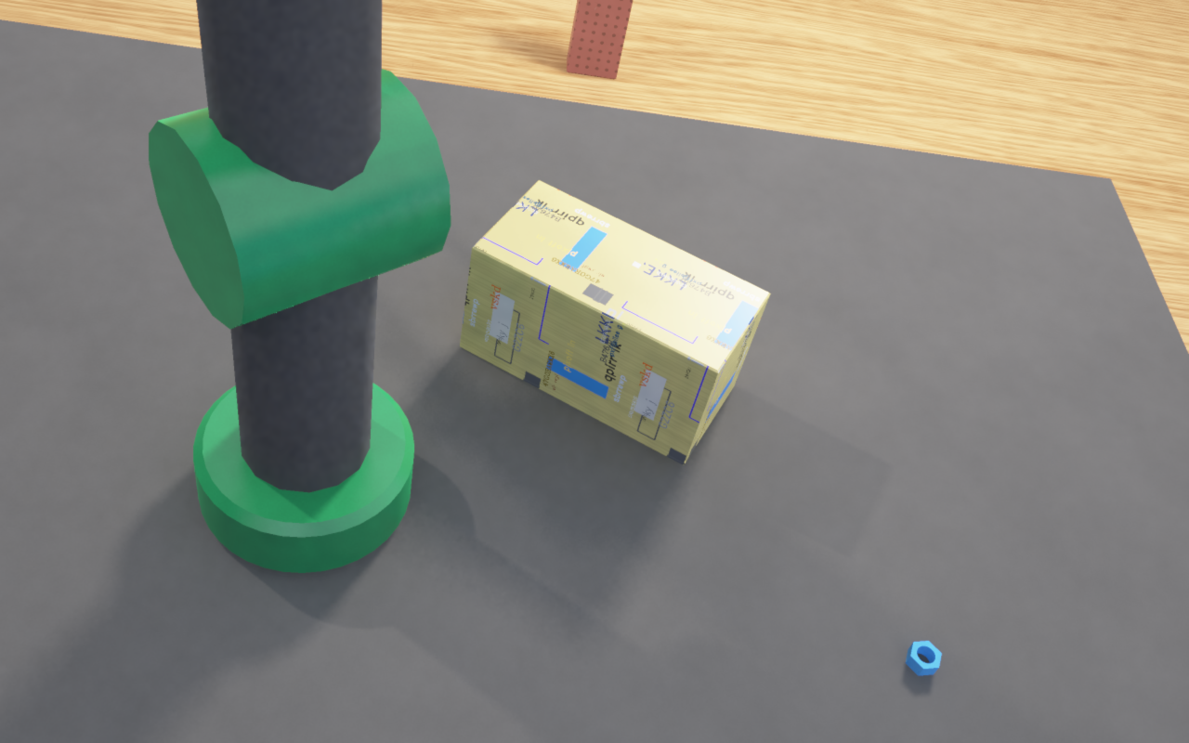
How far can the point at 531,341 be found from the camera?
56.7 cm

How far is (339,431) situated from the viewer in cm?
46.2

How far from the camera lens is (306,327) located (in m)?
0.411

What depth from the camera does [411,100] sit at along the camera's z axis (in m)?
0.389

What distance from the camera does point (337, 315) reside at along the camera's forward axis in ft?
1.354

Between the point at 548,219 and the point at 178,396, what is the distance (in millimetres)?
190

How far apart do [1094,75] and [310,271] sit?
2.445 m

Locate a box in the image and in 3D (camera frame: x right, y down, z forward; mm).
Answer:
(608, 319), at (6, -23, 532)

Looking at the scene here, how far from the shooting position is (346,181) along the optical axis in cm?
37.3

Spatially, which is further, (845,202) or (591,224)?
(845,202)

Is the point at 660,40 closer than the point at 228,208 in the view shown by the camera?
No

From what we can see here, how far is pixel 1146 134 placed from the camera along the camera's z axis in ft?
7.710

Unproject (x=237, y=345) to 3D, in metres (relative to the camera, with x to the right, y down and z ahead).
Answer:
(-0.131, -0.010, 0.434)

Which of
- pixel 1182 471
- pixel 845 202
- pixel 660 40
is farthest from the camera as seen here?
pixel 660 40

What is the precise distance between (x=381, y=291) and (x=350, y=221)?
0.785 feet

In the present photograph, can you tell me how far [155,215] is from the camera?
0.621 meters

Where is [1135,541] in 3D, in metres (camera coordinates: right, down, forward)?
(0.268, 0.084, 0.587)

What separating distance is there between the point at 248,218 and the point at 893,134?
6.552 feet
